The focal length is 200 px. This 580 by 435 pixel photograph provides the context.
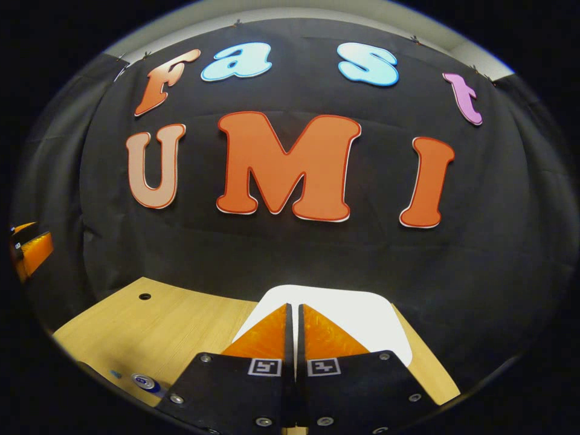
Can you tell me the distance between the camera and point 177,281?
65.7 centimetres

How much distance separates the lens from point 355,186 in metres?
0.453

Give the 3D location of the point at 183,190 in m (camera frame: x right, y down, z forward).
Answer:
(-0.310, -0.094, 0.502)

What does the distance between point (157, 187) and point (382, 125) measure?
0.685 metres

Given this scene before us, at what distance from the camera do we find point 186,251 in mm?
587

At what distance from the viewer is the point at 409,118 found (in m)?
0.375

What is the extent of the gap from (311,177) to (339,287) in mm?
389

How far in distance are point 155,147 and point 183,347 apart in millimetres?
674

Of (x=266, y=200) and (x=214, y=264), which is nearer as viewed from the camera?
(x=266, y=200)

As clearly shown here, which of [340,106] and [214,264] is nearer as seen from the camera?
[340,106]

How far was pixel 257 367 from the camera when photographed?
0.058 m

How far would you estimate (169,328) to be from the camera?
0.409 metres

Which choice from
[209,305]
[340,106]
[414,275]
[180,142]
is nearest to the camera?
[340,106]

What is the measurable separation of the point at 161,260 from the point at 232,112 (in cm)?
65.1

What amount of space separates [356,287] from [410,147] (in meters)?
0.498

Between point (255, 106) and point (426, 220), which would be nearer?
point (255, 106)

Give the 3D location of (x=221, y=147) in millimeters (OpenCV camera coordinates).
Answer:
(-176, -205, 448)

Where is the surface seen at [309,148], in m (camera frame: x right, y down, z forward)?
(0.046, -0.183, 0.427)

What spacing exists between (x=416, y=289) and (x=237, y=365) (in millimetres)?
718

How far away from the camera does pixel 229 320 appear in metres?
0.517

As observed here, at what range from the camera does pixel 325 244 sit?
1.684 ft

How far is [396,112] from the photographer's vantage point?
14.80 inches

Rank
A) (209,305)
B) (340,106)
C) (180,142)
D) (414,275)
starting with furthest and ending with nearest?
(209,305), (414,275), (180,142), (340,106)
